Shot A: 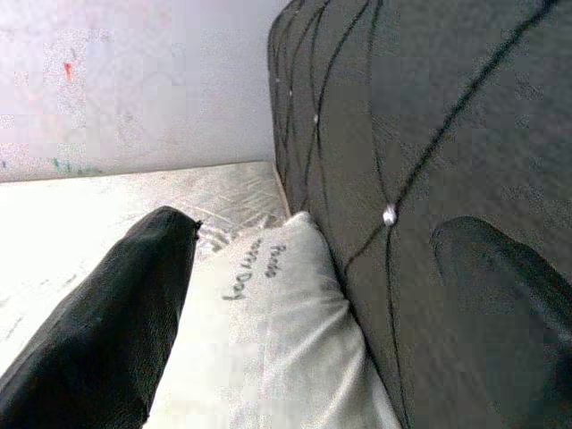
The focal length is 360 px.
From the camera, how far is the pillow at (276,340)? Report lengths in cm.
37.8
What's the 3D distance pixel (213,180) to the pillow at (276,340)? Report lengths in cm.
90.2
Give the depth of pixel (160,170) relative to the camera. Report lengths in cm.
133.8
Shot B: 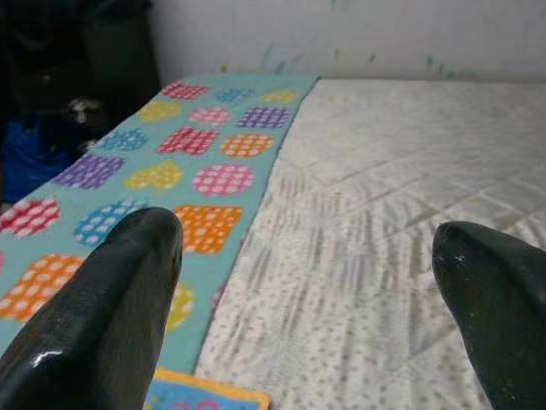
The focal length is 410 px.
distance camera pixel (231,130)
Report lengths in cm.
101.9
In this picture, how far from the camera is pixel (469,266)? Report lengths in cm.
8.4
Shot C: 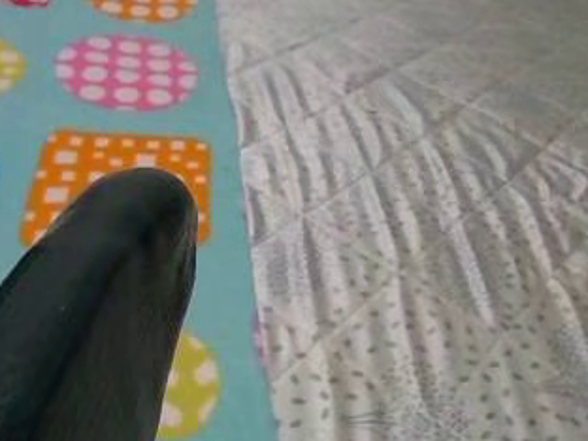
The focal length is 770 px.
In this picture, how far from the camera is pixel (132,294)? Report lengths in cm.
8.2
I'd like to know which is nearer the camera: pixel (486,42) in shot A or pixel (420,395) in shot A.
pixel (486,42) in shot A
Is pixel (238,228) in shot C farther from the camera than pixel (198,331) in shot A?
yes
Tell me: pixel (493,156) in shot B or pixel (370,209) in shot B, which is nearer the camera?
pixel (370,209) in shot B
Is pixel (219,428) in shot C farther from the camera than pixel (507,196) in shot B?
no
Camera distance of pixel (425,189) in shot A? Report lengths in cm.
24.9
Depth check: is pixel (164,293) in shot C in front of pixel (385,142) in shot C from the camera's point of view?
yes
